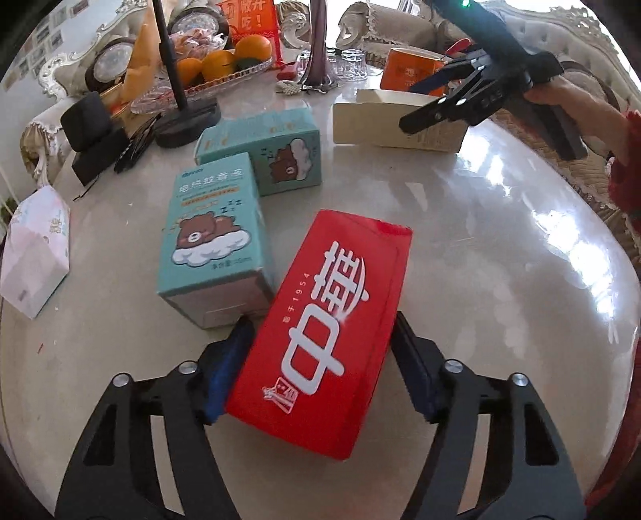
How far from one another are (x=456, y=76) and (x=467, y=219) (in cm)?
16.0

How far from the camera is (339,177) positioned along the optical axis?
0.189 meters

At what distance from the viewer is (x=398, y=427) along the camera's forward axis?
9.3 cm

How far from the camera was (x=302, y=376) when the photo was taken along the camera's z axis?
0.251ft

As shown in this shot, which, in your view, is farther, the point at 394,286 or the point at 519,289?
the point at 519,289

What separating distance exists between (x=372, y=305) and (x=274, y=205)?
0.367 feet

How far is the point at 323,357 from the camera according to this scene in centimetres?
8.0

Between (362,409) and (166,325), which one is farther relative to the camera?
(166,325)

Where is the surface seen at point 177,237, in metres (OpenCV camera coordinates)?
(-0.064, -0.010, 0.097)

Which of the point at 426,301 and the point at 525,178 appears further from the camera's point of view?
the point at 525,178

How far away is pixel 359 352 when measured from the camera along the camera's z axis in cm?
8.2

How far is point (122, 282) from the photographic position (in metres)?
0.138

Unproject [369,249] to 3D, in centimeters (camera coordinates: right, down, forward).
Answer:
(2.1, -0.4, 10.3)

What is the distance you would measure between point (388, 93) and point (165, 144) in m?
0.260

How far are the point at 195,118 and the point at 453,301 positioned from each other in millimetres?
328

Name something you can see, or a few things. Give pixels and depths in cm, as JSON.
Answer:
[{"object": "cream carton", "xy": [393, 123], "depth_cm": 19.1}, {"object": "round marble table", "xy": [481, 260], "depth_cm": 14.2}]

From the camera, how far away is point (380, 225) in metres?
0.110

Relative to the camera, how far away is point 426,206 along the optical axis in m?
0.169
